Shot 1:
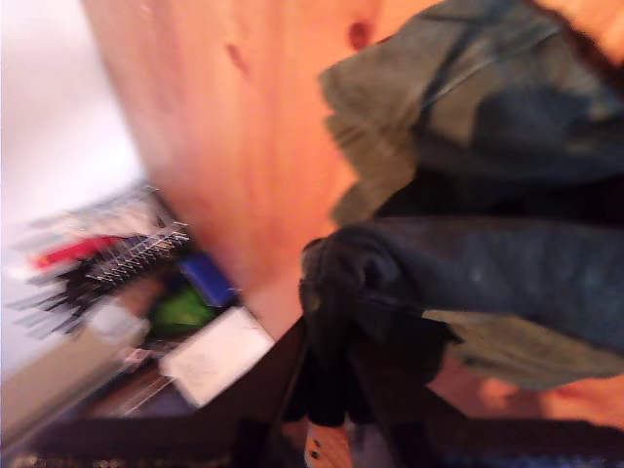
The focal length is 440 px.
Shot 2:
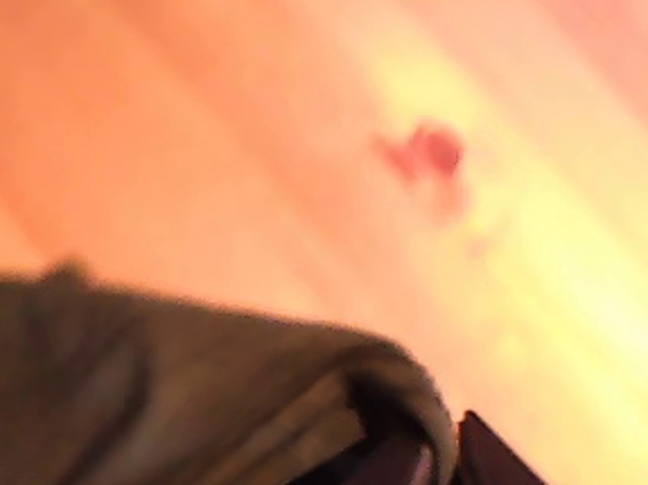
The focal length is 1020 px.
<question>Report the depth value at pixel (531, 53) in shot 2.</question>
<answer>~32.4 centimetres</answer>
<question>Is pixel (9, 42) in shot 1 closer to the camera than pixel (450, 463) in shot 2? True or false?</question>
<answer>False</answer>
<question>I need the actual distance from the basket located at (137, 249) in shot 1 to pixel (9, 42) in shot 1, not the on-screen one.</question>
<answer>~35.6 centimetres</answer>
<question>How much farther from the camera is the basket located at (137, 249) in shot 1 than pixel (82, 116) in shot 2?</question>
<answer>50.3 centimetres</answer>
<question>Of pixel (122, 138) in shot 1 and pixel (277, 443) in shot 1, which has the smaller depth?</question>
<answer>Pixel (277, 443) in shot 1</answer>
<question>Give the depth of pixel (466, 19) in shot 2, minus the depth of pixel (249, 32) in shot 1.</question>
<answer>4.6 centimetres</answer>
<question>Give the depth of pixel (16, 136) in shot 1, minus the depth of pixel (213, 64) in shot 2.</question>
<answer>31.7 centimetres</answer>
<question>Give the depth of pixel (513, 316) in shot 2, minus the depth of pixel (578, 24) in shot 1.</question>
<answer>13.7 centimetres</answer>
